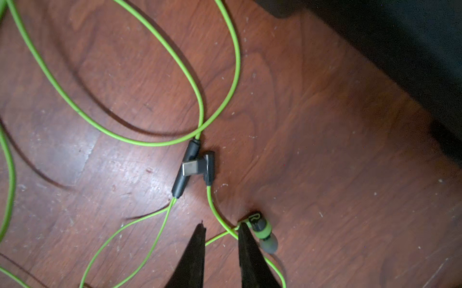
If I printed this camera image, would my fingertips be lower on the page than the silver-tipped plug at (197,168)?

Yes.

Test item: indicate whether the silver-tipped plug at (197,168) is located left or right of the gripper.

Left.

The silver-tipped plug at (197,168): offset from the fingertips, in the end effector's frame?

1.5 cm to the left, 3.3 cm up and 1.4 cm forward.

